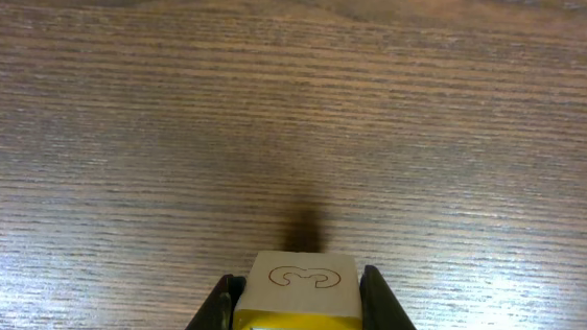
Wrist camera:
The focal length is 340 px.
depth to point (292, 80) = 108 mm
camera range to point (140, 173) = 110 mm
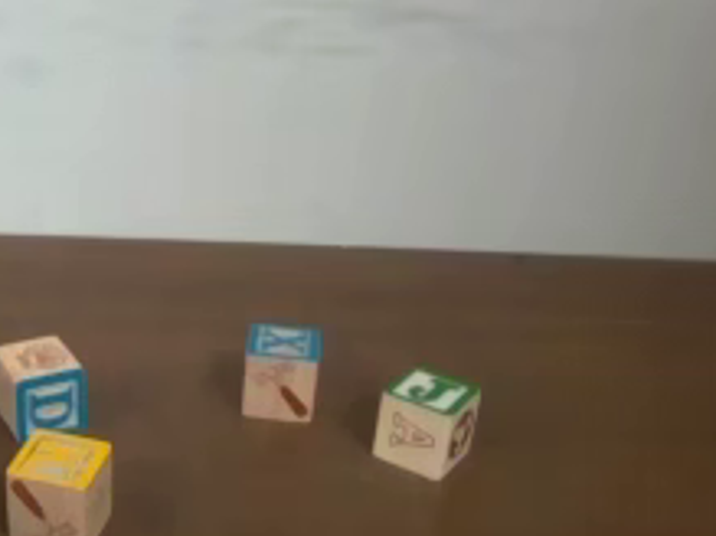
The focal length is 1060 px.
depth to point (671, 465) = 470 mm
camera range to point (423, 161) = 631 mm
